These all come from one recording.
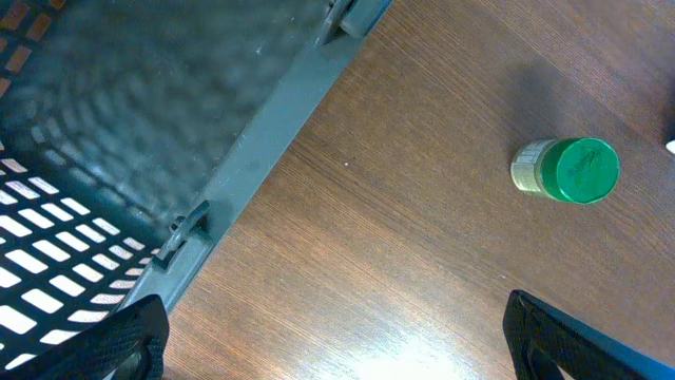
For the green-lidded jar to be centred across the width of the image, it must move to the left.
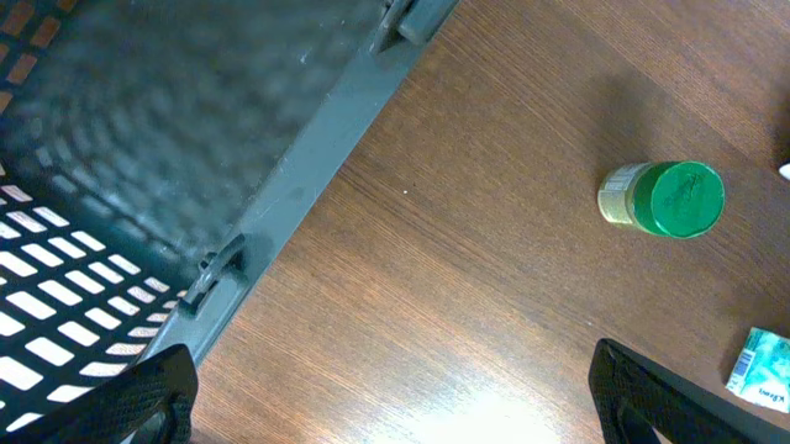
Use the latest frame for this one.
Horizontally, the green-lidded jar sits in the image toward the right.
